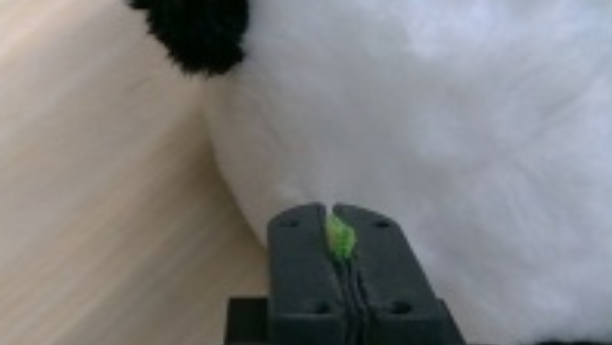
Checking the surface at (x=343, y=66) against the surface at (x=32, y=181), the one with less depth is the surface at (x=343, y=66).
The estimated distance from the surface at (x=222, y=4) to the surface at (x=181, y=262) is 0.065 m.
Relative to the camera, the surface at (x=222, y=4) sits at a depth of 0.119 m.
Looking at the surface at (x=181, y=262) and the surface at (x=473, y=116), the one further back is the surface at (x=181, y=262).
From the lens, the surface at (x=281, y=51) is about 0.121 m away.
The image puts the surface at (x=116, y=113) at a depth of 0.168 m.
